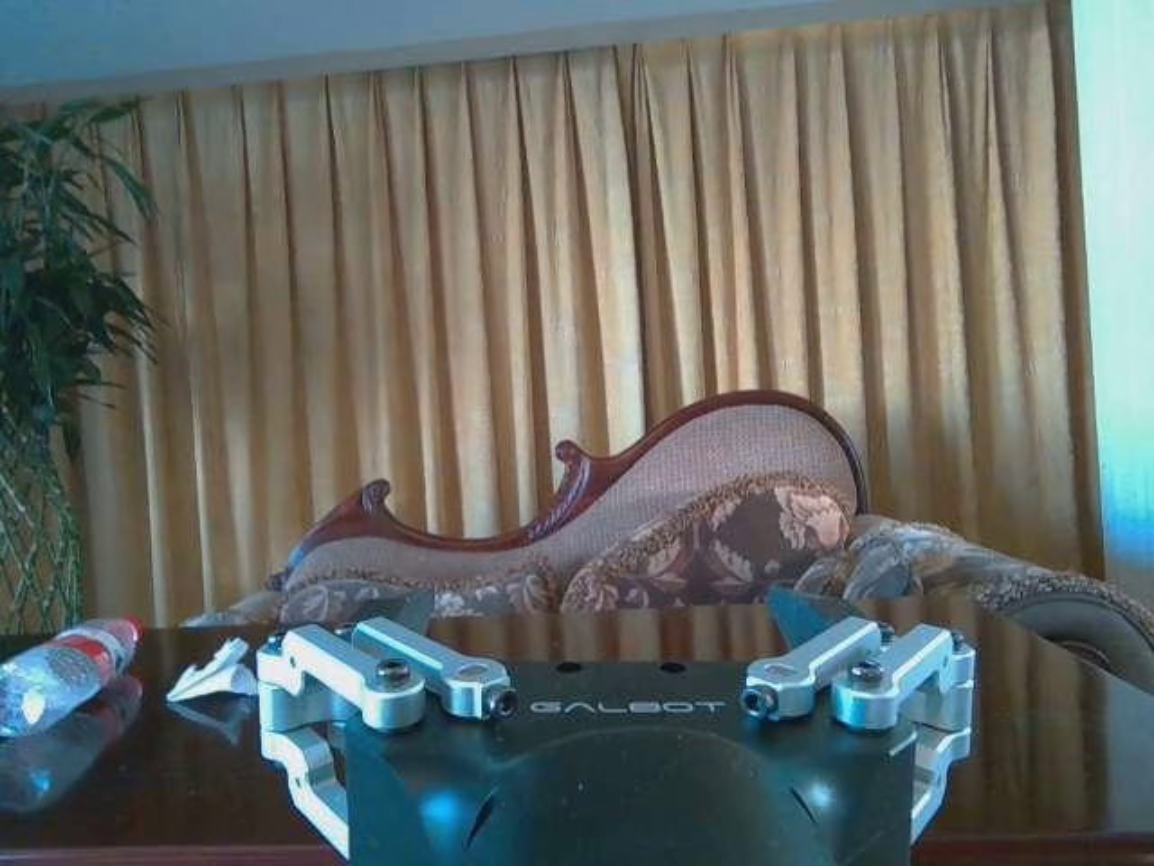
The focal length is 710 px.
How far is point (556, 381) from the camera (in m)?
2.541
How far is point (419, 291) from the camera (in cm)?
257.4
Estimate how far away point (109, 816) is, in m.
0.445
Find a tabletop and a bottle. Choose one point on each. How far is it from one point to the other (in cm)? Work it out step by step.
Tabletop: pixel (1046, 722), depth ≈ 48.3 cm
Bottle: pixel (54, 672), depth ≈ 57.9 cm
Difference in the image plane ≈ 75.6 cm
Depth difference = 57.9 - 48.3 = 9.6 cm
Straight-line distance = √(difference in the image plane² + depth difference²) = √(75.6² + 9.6²) = 76.2 cm
